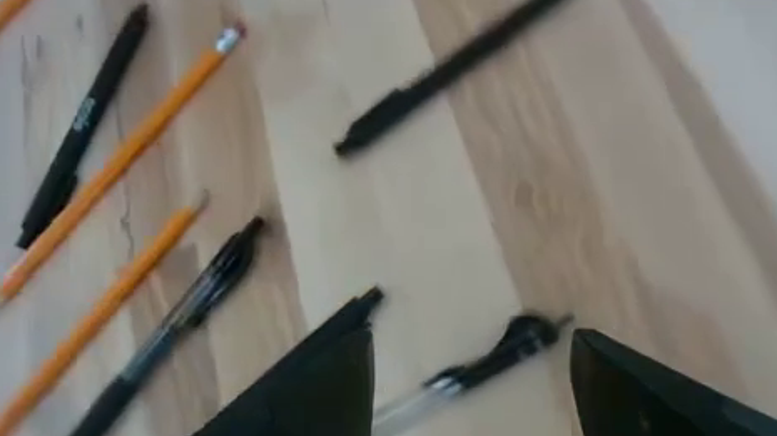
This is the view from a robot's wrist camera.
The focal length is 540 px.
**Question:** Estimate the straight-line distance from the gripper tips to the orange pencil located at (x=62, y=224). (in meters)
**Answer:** 0.246 m.

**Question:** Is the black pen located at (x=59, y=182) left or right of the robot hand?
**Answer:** Left.

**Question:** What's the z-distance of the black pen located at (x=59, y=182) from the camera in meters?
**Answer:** 0.267 m.

